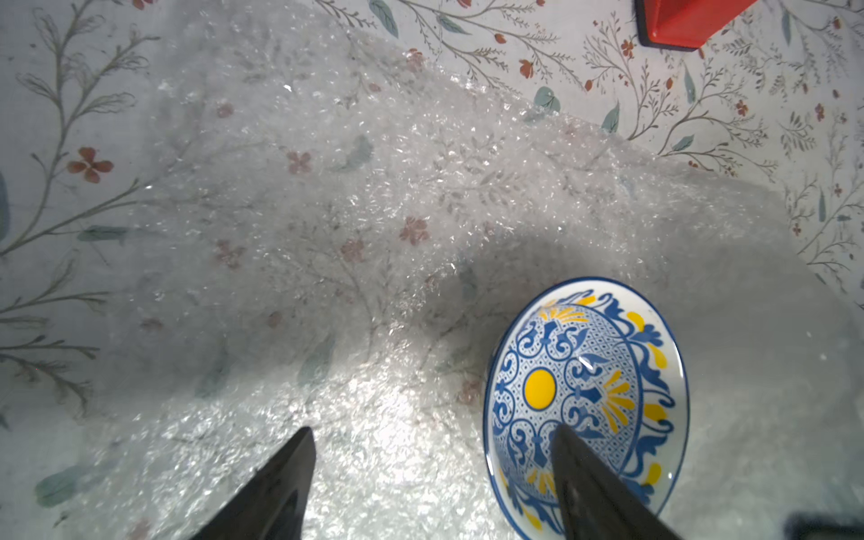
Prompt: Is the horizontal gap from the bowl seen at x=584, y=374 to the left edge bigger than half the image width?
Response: Yes

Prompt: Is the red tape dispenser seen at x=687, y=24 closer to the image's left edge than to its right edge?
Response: No

